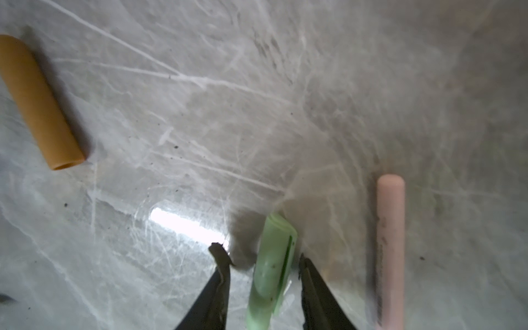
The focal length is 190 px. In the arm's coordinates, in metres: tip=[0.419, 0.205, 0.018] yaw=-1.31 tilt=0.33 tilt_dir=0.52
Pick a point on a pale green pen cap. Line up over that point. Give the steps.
Pale green pen cap: at (279, 234)
Spot straight below the gripper: (261, 270)
Offset right in the image ≈ 0.009 m
Offset up in the image ≈ 0.019 m
Image right, in the arm's axes = (cos(yaw), sin(yaw)) = (cos(-1.31), sin(-1.31)) = (0.258, -0.966)
Image up, in the arm's axes = (-sin(yaw), cos(yaw)) = (0.966, 0.258)
Move = offset right × image right + offset up × image up = 0.009 × (0.258, -0.966) + 0.019 × (0.966, 0.258) = (0.021, -0.004) m
Goal = tip + move = (0.419, 0.205) + (0.021, -0.004) = (0.440, 0.201) m
Length of the move = √(0.021² + (-0.004)²) = 0.021 m
Already lined up (within 0.02 m)? 0.021 ≥ 0.02, so no
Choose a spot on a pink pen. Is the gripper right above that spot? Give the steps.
Pink pen: at (391, 183)
Spot straight below the gripper: (261, 270)
Offset right in the image ≈ 0.057 m
Offset up in the image ≈ 0.044 m
Image right, in the arm's axes = (cos(yaw), sin(yaw)) = (cos(-1.31), sin(-1.31)) = (0.258, -0.966)
Image up, in the arm's axes = (-sin(yaw), cos(yaw)) = (0.966, 0.258)
Move = offset right × image right + offset up × image up = 0.057 × (0.258, -0.966) + 0.044 × (0.966, 0.258) = (0.057, -0.044) m
Goal = tip + move = (0.419, 0.205) + (0.057, -0.044) = (0.476, 0.161) m
Length of the move = √(0.057² + (-0.044)²) = 0.072 m
Lined up (within 0.02 m)? 0.072 ≥ 0.02, so no
